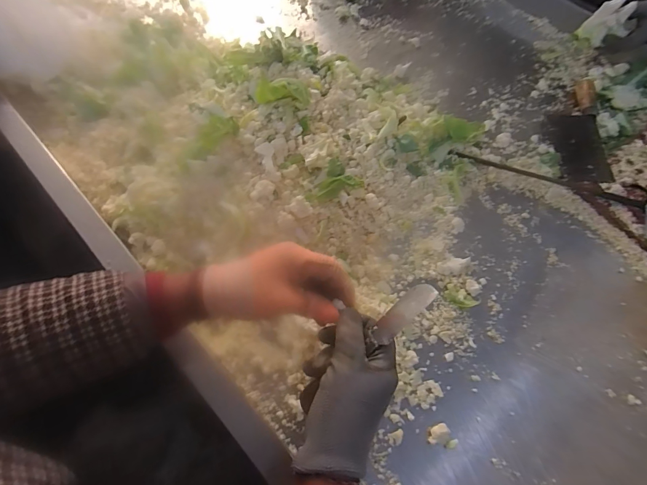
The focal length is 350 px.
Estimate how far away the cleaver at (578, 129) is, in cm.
69.9
